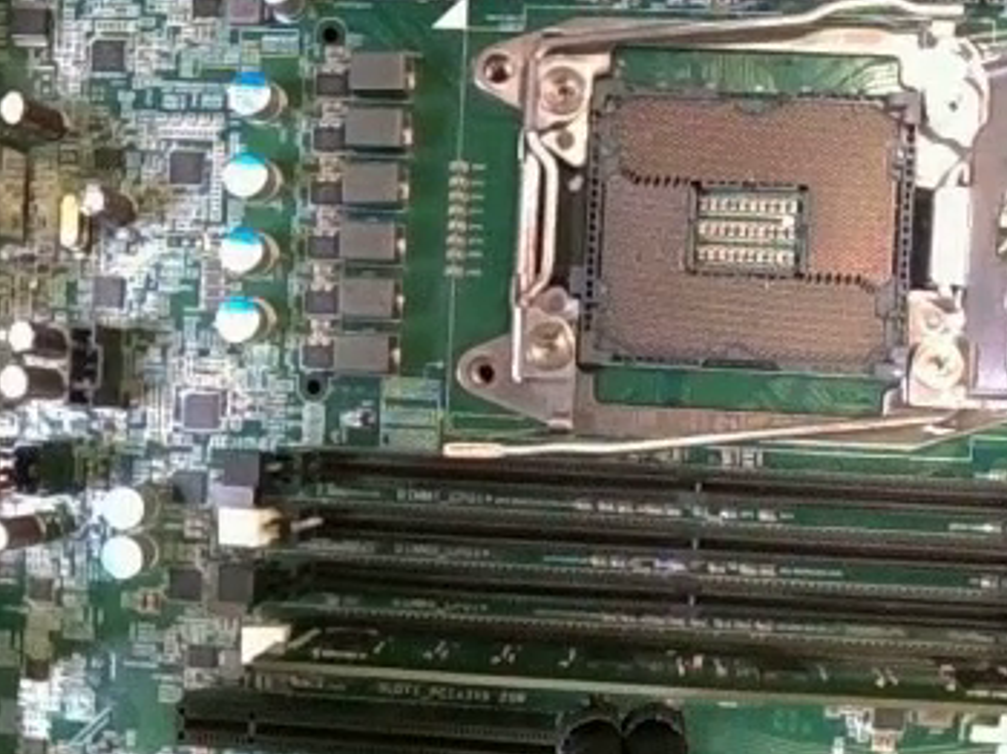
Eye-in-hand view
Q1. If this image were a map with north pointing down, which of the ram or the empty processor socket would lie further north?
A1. the ram

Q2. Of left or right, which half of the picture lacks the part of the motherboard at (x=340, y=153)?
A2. right

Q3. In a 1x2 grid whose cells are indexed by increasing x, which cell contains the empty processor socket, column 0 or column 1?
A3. column 1

